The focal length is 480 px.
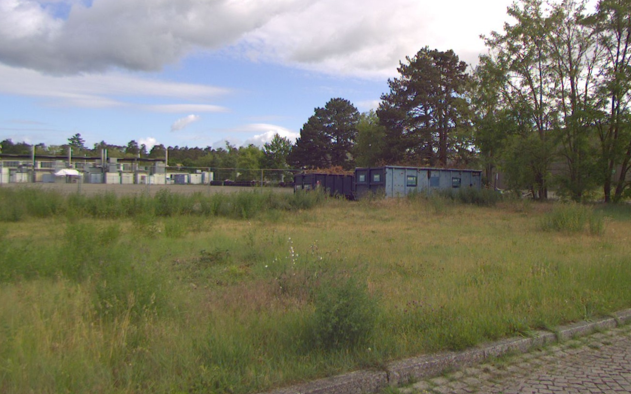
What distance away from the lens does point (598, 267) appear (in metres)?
6.69

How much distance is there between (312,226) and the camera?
13065 millimetres

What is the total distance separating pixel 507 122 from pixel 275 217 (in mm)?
11494

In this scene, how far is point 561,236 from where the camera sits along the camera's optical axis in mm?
11554

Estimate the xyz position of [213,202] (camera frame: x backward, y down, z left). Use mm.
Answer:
(-16100, 165, 3352)

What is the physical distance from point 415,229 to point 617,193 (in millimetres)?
11364

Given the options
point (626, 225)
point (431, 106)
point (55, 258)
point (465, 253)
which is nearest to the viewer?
point (55, 258)

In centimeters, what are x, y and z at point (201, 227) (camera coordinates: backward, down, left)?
(-1302, 78, 303)

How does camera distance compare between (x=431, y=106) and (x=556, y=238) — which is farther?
(x=431, y=106)

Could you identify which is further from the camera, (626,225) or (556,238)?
(626,225)

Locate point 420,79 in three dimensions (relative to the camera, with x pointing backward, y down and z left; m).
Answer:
(-59.28, -14.39, -13.39)

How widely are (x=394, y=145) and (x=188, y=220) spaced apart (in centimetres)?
4697

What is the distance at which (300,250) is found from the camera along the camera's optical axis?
9103 millimetres

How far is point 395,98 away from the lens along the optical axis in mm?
61489

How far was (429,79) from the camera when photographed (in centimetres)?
6102

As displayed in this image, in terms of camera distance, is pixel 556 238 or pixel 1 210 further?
pixel 1 210

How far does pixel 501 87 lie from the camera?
69.9ft

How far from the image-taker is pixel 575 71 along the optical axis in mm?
21573

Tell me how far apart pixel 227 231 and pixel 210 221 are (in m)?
1.53

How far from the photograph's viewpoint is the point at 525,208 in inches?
711

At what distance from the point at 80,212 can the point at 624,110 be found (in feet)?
59.6

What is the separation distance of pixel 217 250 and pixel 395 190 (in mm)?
11873

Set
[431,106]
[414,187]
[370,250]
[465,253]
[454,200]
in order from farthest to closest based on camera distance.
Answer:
[431,106], [414,187], [454,200], [370,250], [465,253]
